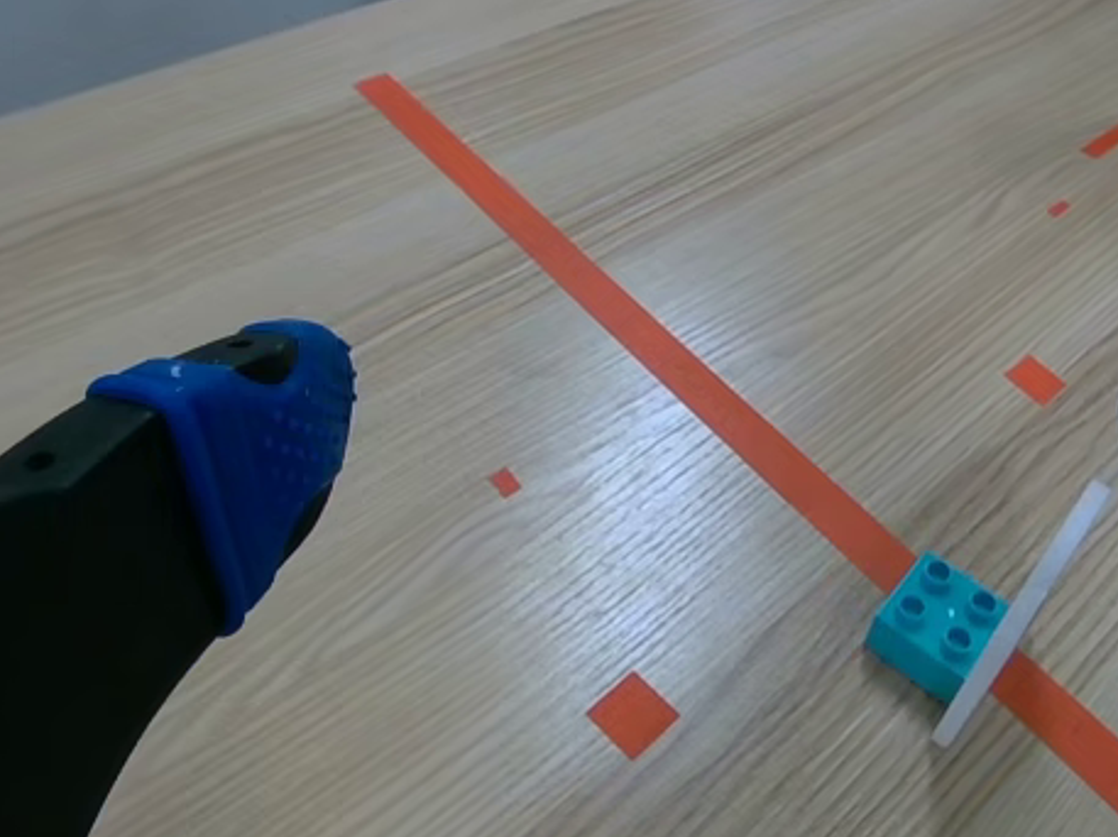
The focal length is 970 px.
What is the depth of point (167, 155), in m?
0.426
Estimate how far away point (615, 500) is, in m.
0.332
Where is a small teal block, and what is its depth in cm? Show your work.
Position in the image: (935, 622)
Endpoints: (903, 672), (967, 577)
Apparent span = sqrt((967 - 903)^2 + (672 - 577)^2) = 115 px
Physical span ≈ 3.6 cm
Distance = focal length * physical span / apparent span = 970 * 3.6 / 115 = 30.4 cm
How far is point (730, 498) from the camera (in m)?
0.337
